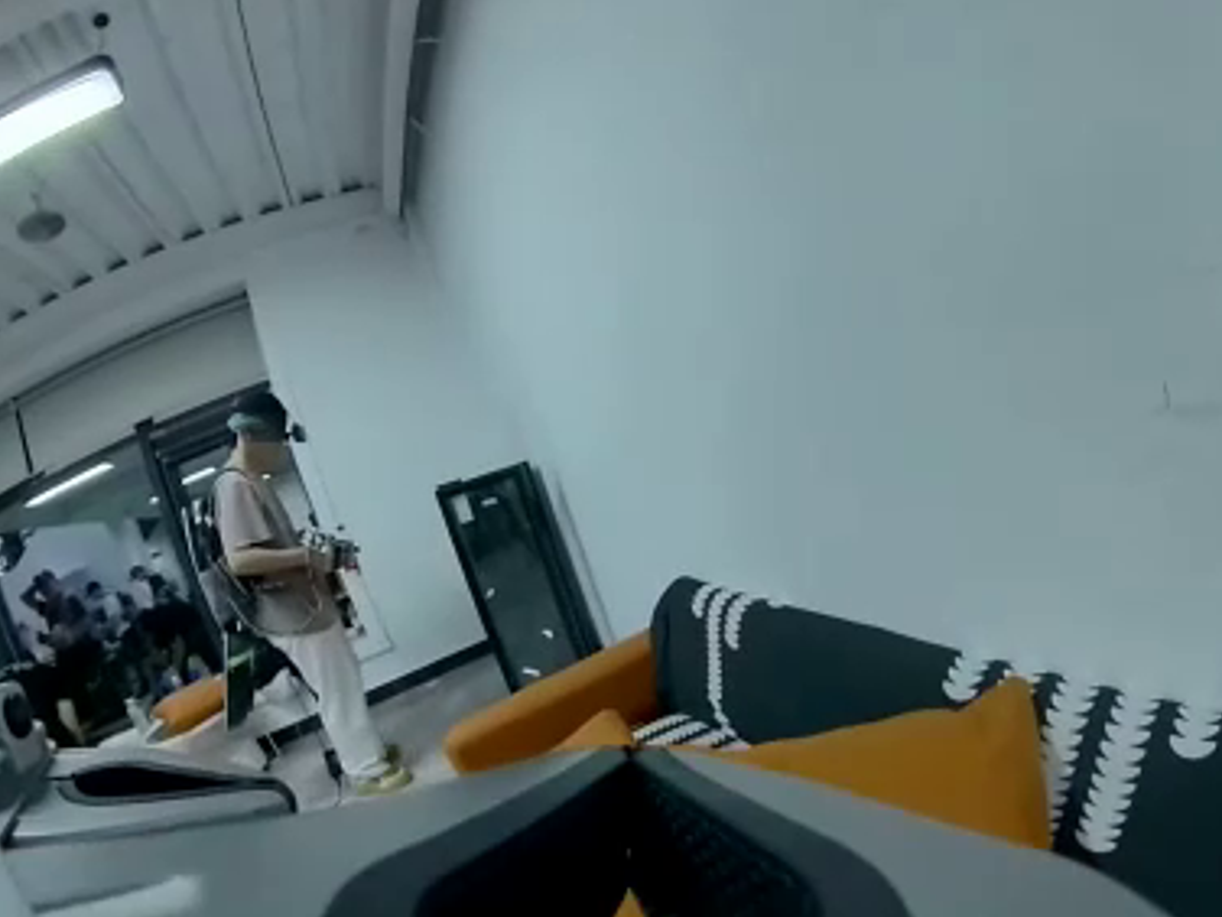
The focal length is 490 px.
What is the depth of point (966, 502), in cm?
51.2
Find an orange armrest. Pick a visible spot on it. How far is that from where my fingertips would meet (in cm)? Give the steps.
Where the fingertips would meet: at (613, 758), depth ≈ 10.7 cm
Orange armrest: at (619, 677), depth ≈ 115.0 cm
Forward = object depth - fingertip depth = 115.0 - 10.7 = 104.3 cm
Right of the fingertips ≈ -5.3 cm
Down from the fingertips ≈ 30.9 cm
Straight-line distance = √(forward² + right² + down²) = √(104.3² + (-5.3)² + 30.9²) = 108.9 cm
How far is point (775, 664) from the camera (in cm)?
84.1
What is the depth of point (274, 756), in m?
2.20
